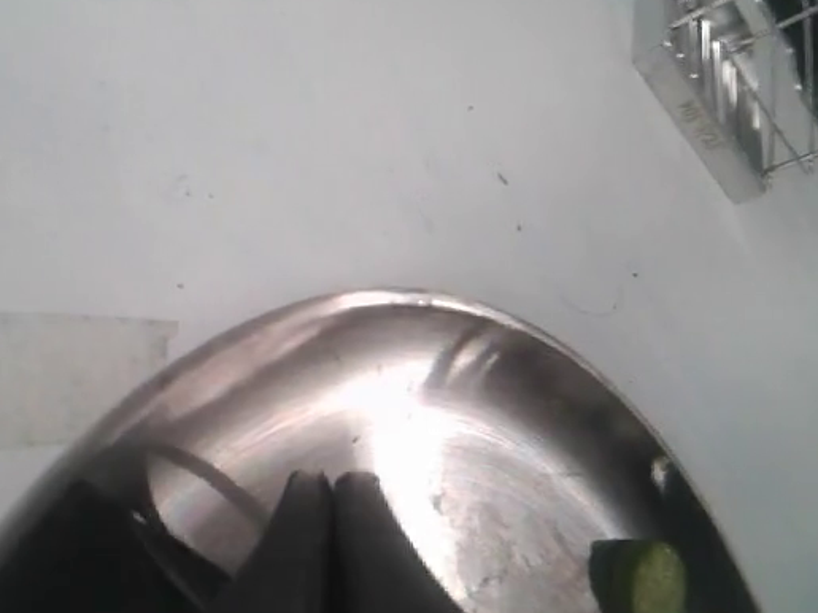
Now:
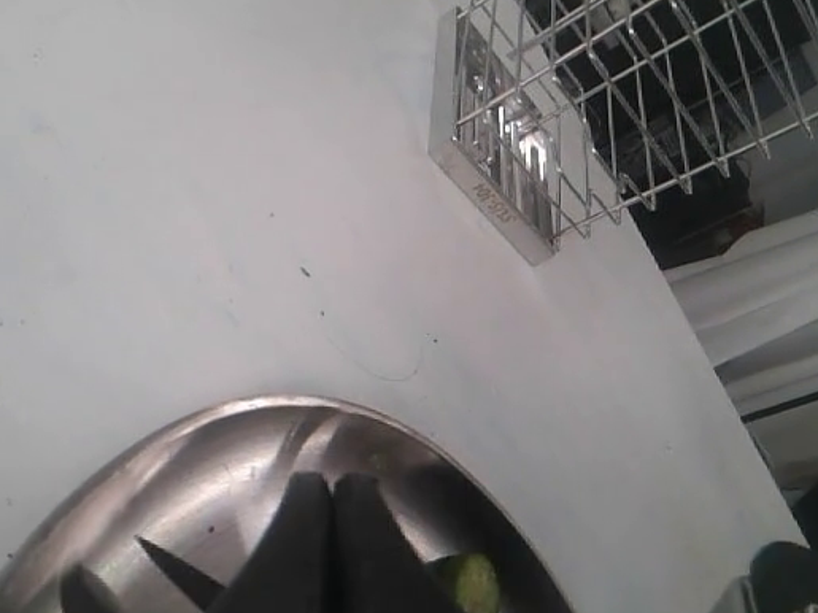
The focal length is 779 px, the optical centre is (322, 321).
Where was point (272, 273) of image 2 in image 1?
[468, 176]
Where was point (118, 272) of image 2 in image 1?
[310, 152]
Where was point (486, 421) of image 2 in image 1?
[685, 373]
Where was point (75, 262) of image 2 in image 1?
[266, 135]
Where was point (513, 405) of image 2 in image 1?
[713, 359]
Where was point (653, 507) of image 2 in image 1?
out of view
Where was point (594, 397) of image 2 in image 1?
[795, 360]
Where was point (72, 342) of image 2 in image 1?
[261, 225]
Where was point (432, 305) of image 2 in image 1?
[632, 234]
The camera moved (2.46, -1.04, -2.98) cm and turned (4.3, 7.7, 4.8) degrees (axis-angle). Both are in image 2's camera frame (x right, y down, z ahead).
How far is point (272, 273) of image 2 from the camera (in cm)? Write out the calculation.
Same point in image 1: (468, 176)
Lens distortion: small
Without the rotation = (468, 176) rotated by (-4.3, -7.7, -4.8) degrees = (351, 230)
Parallax in x = 351 - 272 = 79 px
Pixels from centre = 351 - 322 = 29 px
Depth = (focal length * move right - pixels from centre * move ahead) / parallax = (779 * 2.46 - 29 * (-2.98)) / 79 = (1916.34 - (-86.42)) / 79 = 2002.76 / 79 = 25.4 cm
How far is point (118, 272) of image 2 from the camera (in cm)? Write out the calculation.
Same point in image 1: (310, 152)
Lens distortion: small
Without the rotation = (310, 152) rotated by (-4.3, -7.7, -4.8) degrees = (194, 217)
Parallax in x = 194 - 118 = 76 px
Pixels from centre = 194 - 322 = -128 px
Depth = (focal length * move right - pixels from centre * move ahead) / parallax = (779 * 2.46 - (-128) * (-2.98)) / 76 = (1916.34 - 381.44) / 76 = 1534.9 / 76 = 20.2 cm
